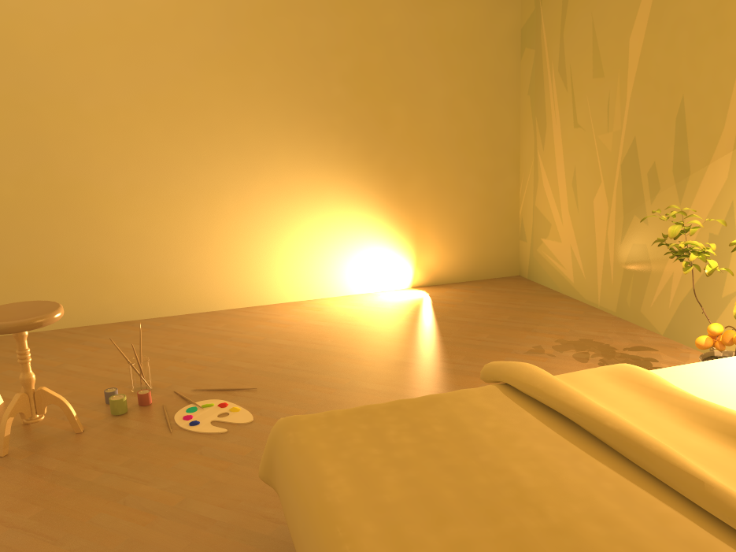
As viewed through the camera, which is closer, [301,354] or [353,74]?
[301,354]

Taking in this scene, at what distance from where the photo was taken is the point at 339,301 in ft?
15.9

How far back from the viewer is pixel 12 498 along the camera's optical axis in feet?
8.09

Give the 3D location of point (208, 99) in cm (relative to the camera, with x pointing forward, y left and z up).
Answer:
(445, 102, 113)

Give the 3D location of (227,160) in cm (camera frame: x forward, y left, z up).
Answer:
(456, 92, 76)

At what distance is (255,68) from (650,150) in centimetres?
246

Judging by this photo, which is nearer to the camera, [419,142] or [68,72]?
[68,72]

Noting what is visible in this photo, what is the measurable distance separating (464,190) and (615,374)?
303 cm

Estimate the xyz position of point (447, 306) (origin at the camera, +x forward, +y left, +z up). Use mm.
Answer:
(4614, -525, -203)

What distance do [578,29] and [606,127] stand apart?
2.20 ft

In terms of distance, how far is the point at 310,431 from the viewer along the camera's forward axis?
1929 millimetres

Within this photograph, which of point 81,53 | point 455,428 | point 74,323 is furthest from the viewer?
point 74,323

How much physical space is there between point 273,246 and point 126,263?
96cm

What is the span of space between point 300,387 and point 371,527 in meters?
1.91

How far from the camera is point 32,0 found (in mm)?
4052

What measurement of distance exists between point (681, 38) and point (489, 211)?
196 centimetres

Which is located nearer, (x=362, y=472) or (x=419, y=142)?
(x=362, y=472)

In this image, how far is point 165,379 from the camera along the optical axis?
354cm

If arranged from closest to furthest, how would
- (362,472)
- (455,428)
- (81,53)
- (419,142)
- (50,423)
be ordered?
(362,472) → (455,428) → (50,423) → (81,53) → (419,142)

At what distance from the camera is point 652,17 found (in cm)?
368

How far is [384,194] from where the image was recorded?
4.93 metres

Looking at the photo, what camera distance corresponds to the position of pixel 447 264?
5.18 meters

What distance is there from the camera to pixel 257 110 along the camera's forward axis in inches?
179
